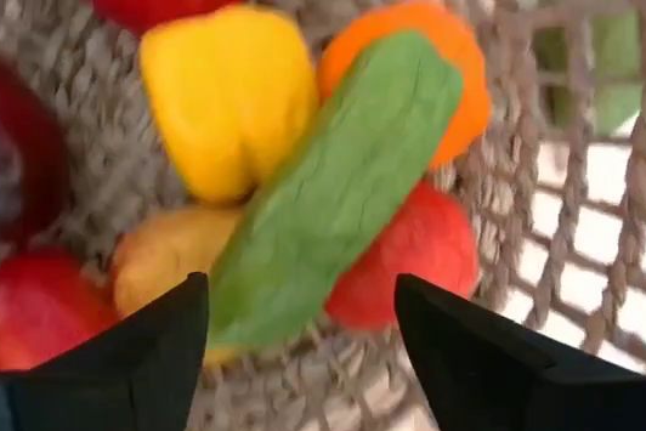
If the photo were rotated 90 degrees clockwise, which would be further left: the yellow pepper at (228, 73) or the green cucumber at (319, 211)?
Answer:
the green cucumber
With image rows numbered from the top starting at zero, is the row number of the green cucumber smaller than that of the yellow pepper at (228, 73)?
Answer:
no
